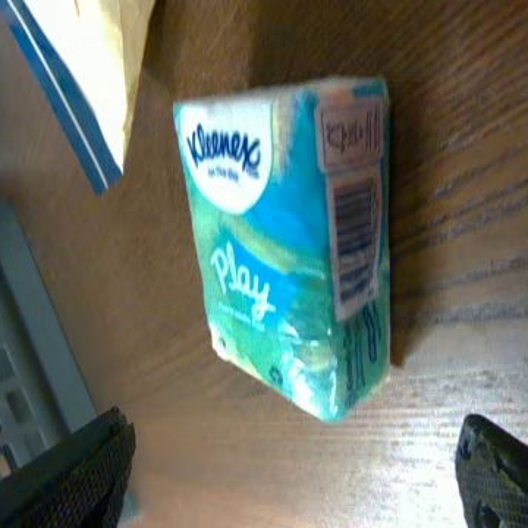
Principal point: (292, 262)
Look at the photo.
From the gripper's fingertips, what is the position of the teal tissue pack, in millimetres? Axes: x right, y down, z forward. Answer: [-2, -58, -2]
